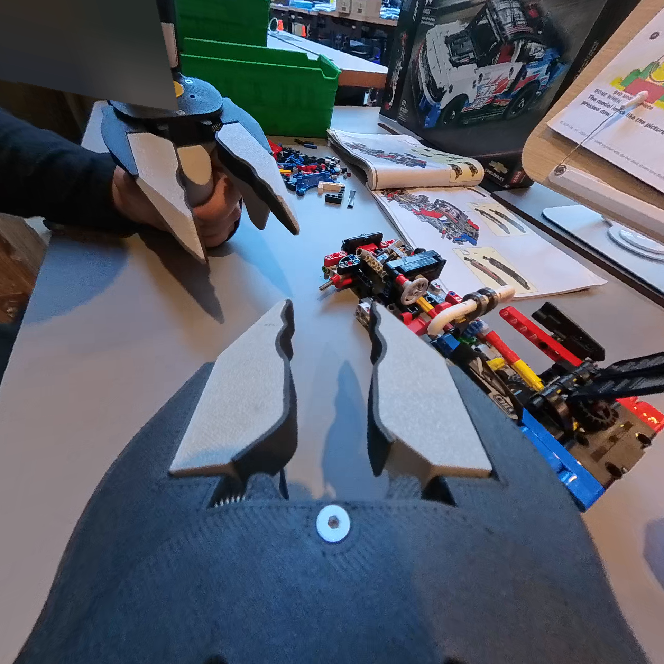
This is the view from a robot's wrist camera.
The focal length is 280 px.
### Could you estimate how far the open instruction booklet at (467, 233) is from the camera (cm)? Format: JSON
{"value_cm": 36.0}

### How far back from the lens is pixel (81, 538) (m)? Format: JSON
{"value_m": 0.051}

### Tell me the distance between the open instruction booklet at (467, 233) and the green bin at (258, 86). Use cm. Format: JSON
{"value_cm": 43.1}

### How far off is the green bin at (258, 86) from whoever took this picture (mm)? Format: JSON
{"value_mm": 472}

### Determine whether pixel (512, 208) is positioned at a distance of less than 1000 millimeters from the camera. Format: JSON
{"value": true}

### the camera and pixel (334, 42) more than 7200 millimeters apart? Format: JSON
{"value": false}

